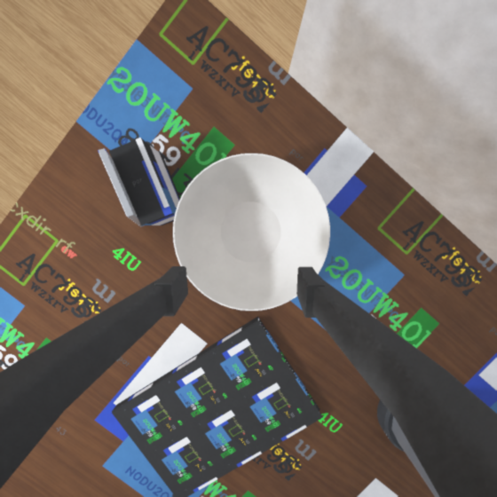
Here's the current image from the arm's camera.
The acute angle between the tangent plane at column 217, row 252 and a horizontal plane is 39°.
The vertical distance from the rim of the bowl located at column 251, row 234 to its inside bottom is 67 mm.
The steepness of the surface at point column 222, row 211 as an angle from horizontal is 36°.
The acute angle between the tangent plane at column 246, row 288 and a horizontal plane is 60°.
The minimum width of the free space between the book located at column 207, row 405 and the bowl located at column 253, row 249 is 48 mm.
